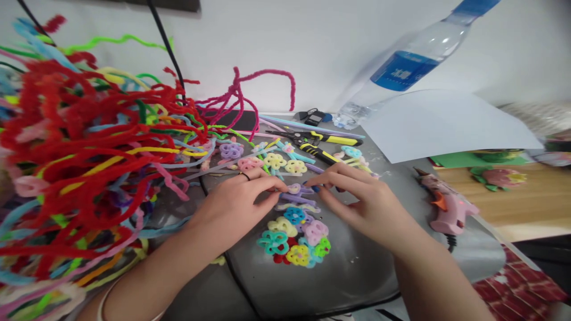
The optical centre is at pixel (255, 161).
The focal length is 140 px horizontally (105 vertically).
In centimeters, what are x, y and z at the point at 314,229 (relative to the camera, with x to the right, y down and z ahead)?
(7.9, 12.1, 18.6)

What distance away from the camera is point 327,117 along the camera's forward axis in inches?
13.28

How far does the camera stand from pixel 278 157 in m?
0.247

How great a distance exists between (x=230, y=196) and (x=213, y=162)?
0.409 feet

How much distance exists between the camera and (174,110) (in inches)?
5.22

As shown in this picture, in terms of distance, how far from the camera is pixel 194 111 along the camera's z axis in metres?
0.172

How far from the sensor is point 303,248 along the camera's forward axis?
0.175m

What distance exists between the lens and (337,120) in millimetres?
334

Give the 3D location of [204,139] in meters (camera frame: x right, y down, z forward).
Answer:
(-0.072, -0.042, 0.199)

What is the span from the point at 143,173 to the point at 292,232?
203mm

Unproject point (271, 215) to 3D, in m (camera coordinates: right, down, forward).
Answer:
(0.024, 0.108, 0.209)

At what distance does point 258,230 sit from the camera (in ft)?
0.646

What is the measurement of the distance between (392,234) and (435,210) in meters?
0.222

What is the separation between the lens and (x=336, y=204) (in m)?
0.163

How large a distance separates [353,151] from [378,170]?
75 millimetres

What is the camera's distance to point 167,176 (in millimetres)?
156

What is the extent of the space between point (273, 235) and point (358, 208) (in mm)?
107
